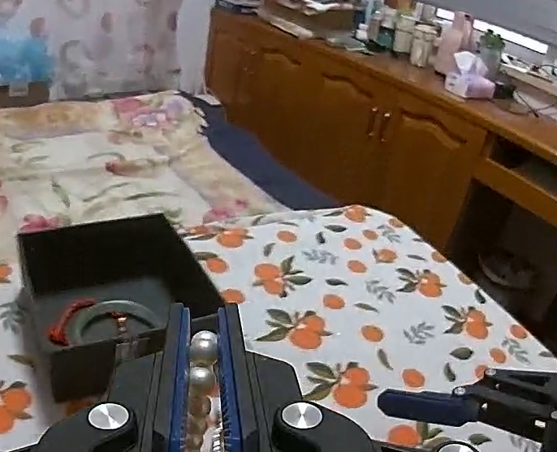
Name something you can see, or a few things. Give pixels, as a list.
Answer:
- dark green bangle [108,320]
- red bead bracelet [59,327]

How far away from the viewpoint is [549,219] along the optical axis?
48.42 inches

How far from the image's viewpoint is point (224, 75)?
2324 mm

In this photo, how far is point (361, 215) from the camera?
598 mm

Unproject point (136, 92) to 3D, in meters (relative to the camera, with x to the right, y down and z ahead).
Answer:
(-0.642, -0.614, 2.168)

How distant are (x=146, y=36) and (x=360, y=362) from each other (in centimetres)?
206.5

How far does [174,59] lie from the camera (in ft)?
7.38

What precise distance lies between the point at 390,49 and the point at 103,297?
179.4 cm

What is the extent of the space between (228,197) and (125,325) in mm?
800

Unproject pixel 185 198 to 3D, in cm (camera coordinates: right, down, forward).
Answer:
(-21.0, -6.2, 111.9)

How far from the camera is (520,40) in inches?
64.52

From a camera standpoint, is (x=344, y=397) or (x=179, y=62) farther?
(x=179, y=62)

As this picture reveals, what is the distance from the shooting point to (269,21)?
2.01 meters

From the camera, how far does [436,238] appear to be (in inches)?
61.24

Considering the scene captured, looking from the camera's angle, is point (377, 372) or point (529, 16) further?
point (529, 16)

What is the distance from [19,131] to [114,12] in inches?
39.40

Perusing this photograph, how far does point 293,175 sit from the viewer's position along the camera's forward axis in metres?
1.32

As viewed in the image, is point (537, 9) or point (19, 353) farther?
point (537, 9)
